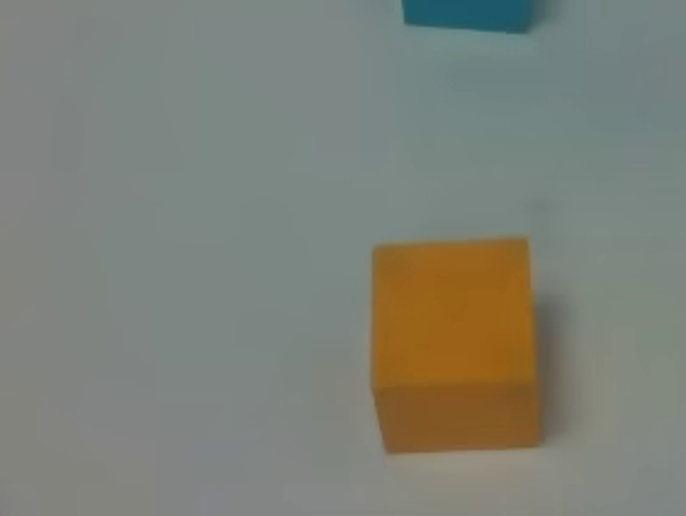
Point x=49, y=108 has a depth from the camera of 46 cm.
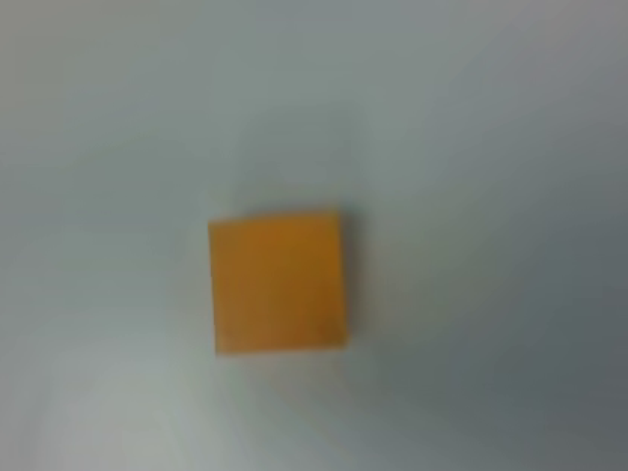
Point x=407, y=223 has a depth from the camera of 31 cm.
